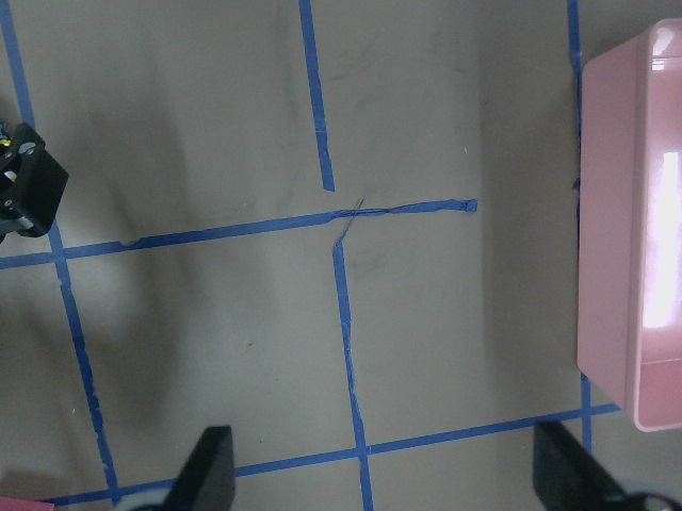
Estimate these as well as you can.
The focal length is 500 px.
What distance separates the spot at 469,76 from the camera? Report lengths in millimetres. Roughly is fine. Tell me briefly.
Measured from the camera, the spot at 469,76 is 436mm away.
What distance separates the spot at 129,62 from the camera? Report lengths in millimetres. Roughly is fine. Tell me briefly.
Measured from the camera, the spot at 129,62 is 408mm away.
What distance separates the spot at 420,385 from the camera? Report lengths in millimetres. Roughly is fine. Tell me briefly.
Measured from the camera, the spot at 420,385 is 485mm away.
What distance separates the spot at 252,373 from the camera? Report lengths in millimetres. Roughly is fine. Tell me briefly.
Measured from the camera, the spot at 252,373 is 466mm away.
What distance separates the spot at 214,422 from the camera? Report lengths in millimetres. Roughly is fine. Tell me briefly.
Measured from the camera, the spot at 214,422 is 471mm away.
